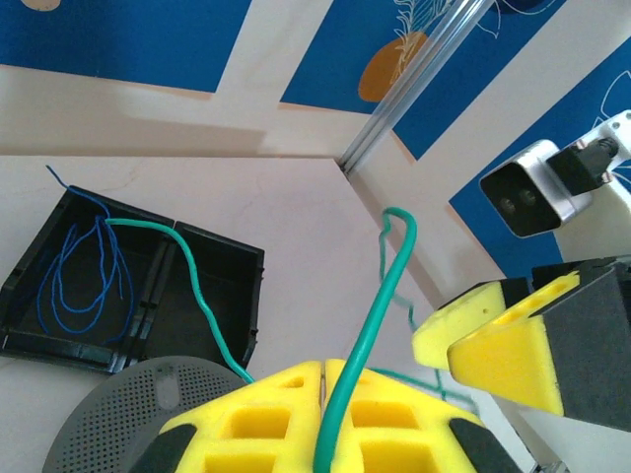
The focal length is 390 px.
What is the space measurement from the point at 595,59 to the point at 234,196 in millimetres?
605

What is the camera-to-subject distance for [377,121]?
0.856 m

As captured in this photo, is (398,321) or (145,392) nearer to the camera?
(145,392)

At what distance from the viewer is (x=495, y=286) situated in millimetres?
215

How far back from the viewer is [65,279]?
44.1 cm

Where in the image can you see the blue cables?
[90,260]

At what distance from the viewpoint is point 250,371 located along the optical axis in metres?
0.493

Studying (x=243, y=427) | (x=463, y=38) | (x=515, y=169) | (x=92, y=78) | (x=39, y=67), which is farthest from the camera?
(x=463, y=38)

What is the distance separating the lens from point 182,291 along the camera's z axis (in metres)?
0.510

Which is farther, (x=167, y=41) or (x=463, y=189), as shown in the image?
(x=463, y=189)

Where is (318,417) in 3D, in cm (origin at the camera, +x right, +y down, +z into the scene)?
(0.0, 3.1, 6.6)

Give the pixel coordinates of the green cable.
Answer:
(375, 326)

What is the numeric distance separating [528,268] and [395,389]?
2.334 feet

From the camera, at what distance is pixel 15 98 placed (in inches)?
18.15

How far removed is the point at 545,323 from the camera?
0.445ft

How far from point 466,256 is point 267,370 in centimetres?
46.7

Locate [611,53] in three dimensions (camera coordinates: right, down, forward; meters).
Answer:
(0.438, -0.270, 0.569)

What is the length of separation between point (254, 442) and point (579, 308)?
0.130 metres

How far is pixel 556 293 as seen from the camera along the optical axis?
0.157 meters
